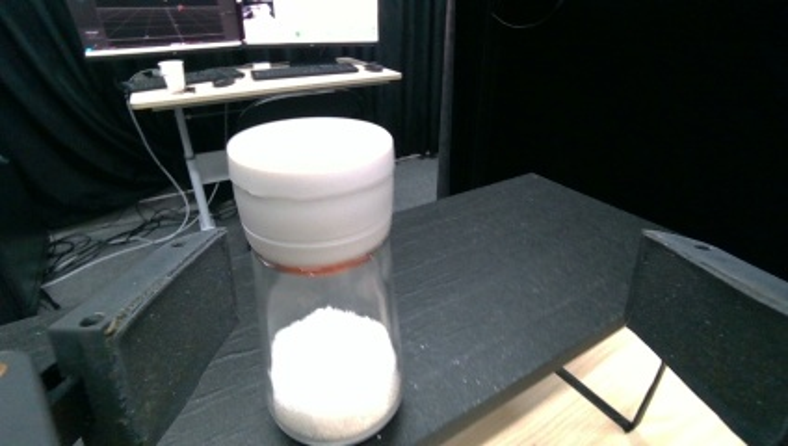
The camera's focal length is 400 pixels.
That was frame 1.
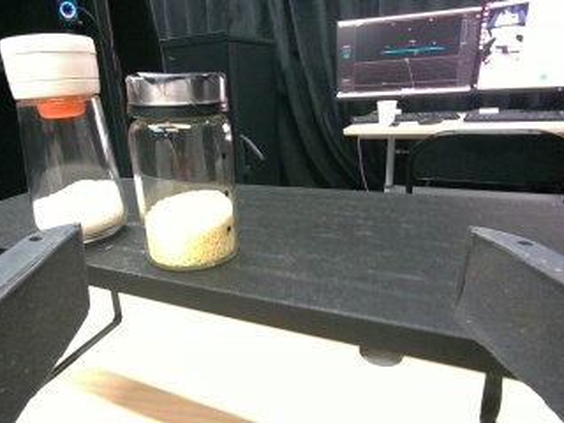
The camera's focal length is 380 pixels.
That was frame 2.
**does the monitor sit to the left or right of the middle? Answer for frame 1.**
left

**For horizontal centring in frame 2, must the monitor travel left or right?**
left

